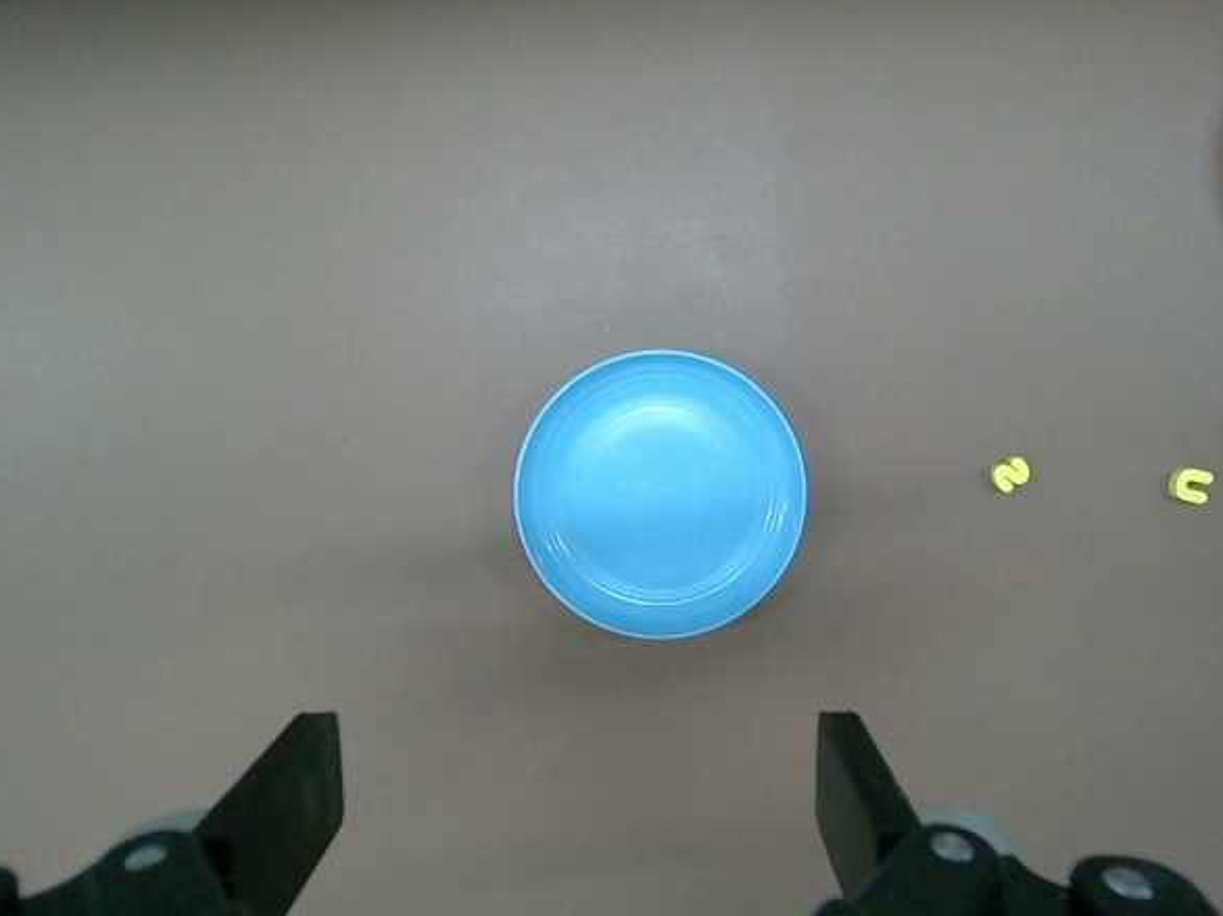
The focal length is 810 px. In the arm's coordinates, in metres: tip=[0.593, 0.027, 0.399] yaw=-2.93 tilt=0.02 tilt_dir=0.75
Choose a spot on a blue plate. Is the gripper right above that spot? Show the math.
Blue plate: at (660, 476)
Spot straight below the gripper: (629, 457)
Gap right in the picture: about 0.022 m
Gap up in the picture: about -0.014 m
Picture right, in the arm's axes = (cos(yaw), sin(yaw)) = (cos(-2.93), sin(-2.93)) = (-0.978, -0.210)
Picture up, in the arm's axes = (-sin(yaw), cos(yaw)) = (0.210, -0.978)
Move = gap right * picture right + gap up * picture up = 0.022 * (-0.978, -0.210) + (-0.014) * (0.210, -0.978) = (-0.024, 0.009) m
New position = tip + move = (0.593, 0.027) + (-0.024, 0.009) = (0.569, 0.036) m
Length of the move = sqrt((-0.024)^2 + 0.009^2) = 0.026 m
Lined up (within 0.02 m)? 0.026 >= 0.02, so no
